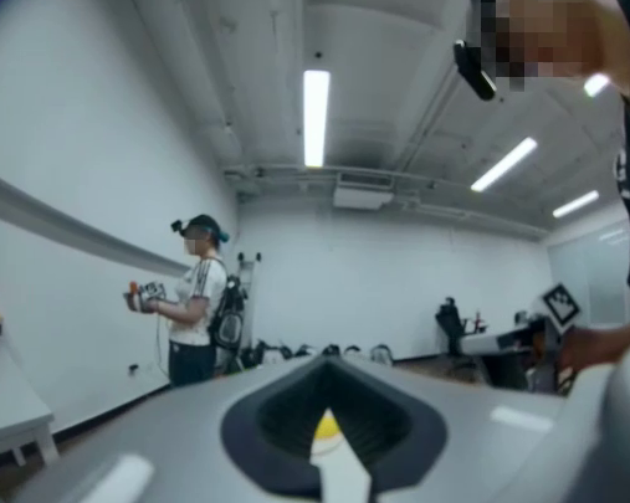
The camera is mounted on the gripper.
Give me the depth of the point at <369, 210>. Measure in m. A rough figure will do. ~3.50 m.
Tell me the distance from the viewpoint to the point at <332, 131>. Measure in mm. ~2493 mm.
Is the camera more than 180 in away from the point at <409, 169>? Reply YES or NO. NO.
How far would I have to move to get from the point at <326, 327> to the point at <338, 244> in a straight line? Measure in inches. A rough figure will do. ~57 in.
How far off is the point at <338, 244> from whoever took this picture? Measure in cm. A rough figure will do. ~331 cm.
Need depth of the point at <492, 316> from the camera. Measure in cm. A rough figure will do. ~293 cm.
